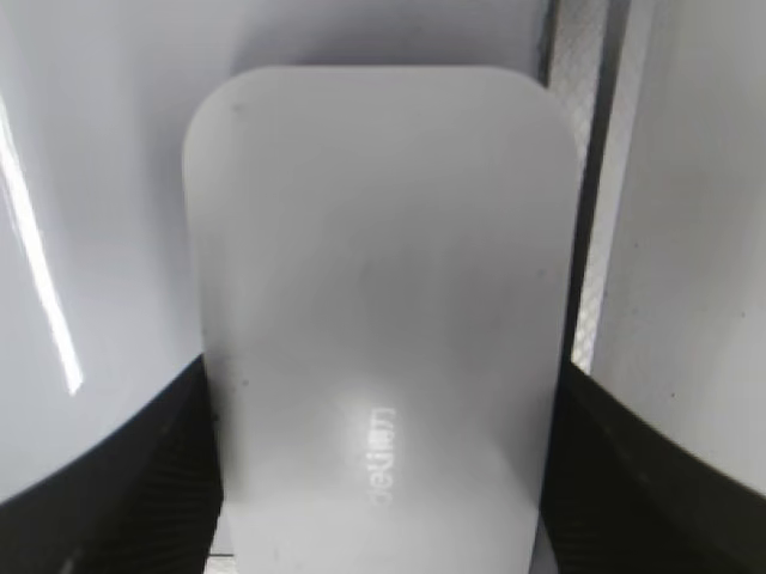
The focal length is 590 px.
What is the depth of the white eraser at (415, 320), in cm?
9.8
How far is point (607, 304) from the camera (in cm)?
14.7
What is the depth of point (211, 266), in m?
0.096
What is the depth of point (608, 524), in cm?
7.9
